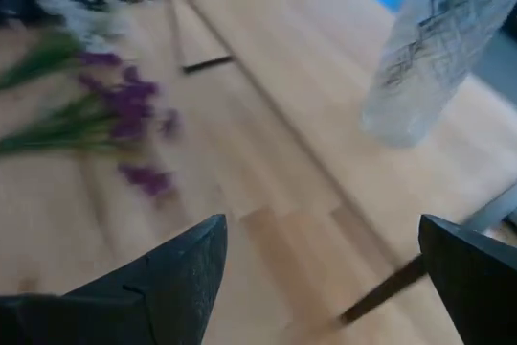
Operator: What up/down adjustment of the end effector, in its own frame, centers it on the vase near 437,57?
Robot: Up: 5.5 cm.
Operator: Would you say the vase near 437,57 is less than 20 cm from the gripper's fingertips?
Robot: Yes.
